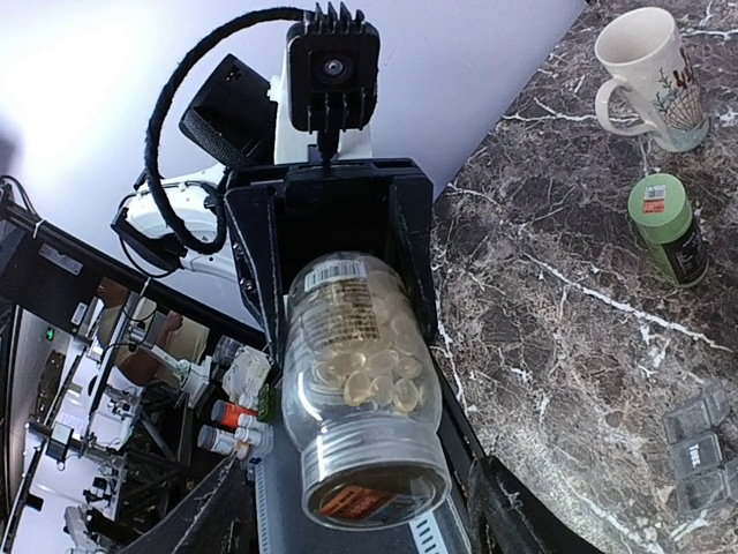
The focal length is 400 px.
Compared with the small green bottle at pixel (668,225), the jaws are further to the left in the image.
From the camera's view, the cream mug at pixel (646,75) is located, with respect to the hand, on the right.
Considering only the image's vertical axis, the way the cream mug at pixel (646,75) lies from the small green bottle at pixel (668,225) is up.
